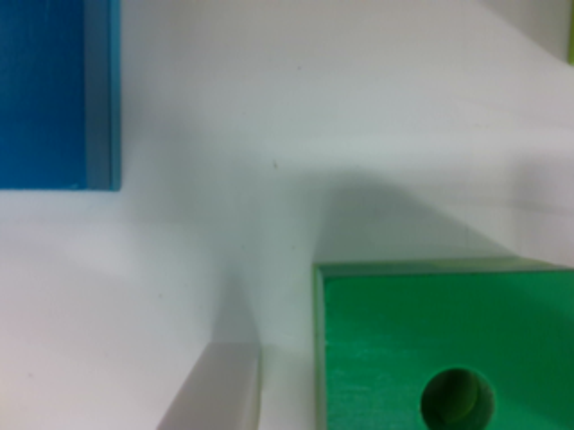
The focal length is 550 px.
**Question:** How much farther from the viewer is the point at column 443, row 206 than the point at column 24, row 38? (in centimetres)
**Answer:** 3.5 centimetres.

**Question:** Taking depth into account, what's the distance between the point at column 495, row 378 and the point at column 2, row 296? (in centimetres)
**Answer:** 12.8 centimetres.

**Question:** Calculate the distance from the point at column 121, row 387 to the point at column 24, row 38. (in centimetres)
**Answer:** 9.3 centimetres.

